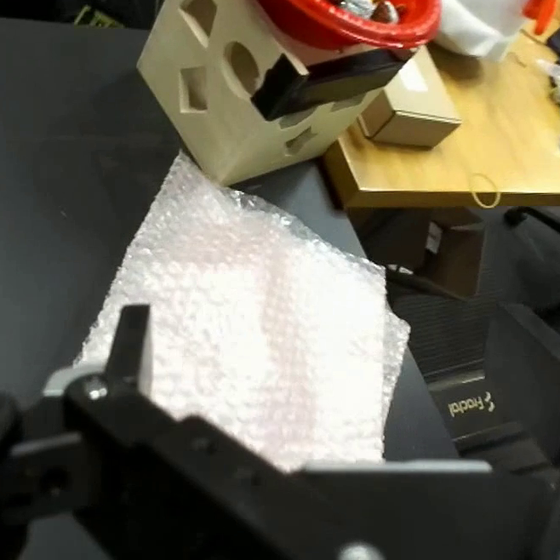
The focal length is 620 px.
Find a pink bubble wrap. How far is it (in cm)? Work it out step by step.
Pixel: (238, 322)
Opposite edges: (124, 256), (391, 398)
Size in the image = sqrt((391 - 124)^2 + (398 - 256)^2) = 302 px
True size ≈ 23.8 cm
Distance from the camera = focal length * true size / size in the image = 620 * 23.8 / 302 = 48.9 cm
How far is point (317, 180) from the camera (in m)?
0.59
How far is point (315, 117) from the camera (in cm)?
50.8
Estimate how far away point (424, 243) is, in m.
1.16
